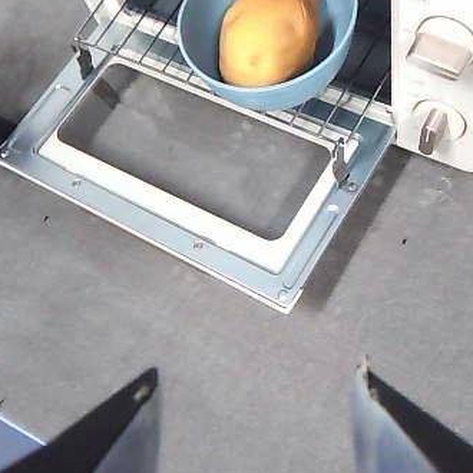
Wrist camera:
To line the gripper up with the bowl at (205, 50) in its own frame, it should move 0.04 meters to the left and 0.04 meters up.
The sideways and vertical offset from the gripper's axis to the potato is 0.01 meters to the right and 0.06 meters up.
